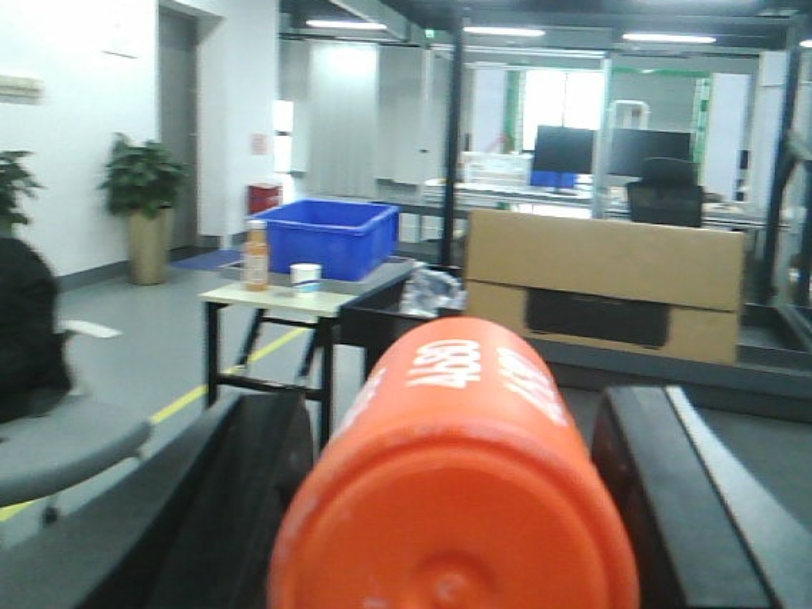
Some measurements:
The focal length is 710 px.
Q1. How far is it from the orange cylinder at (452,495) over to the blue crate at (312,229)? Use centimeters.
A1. 241.0cm

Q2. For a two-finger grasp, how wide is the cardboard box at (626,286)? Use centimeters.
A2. 20.7cm

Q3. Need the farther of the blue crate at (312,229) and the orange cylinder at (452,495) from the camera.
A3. the blue crate

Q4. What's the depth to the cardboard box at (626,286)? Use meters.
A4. 1.152m

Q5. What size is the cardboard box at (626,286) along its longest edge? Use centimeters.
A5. 43.9cm

